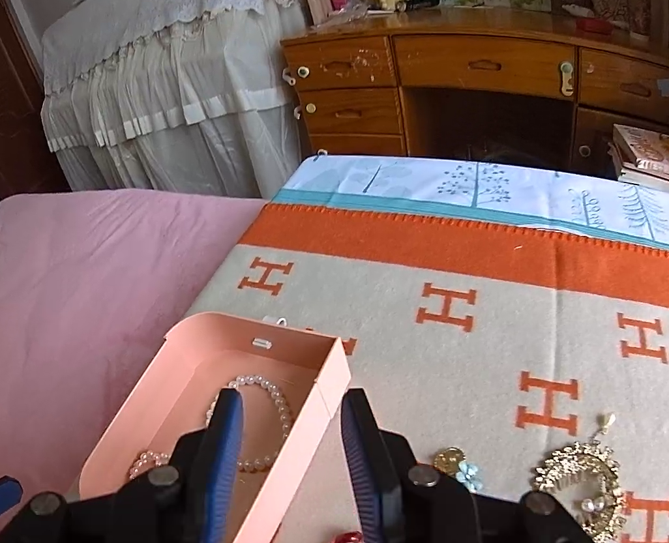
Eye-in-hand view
Could you estimate how much farther the surface at (542, 66) is from the camera than the surface at (283, 317)?
(a) 28.8 in
(b) 18.5 in
Answer: b
Tell me by how much the surface at (13, 385) is farther from the camera than the surface at (427, 193).
(a) 1.5 in
(b) 2.8 in
(c) 0.8 in
(d) 0.5 in
Answer: b
What distance separates the surface at (162, 195) from the camera?
(a) 24.2 in
(b) 34.1 in
Answer: b
What is the distance between the camera and the surface at (535, 353)?
(a) 19.1 in
(b) 10.4 in
Answer: b
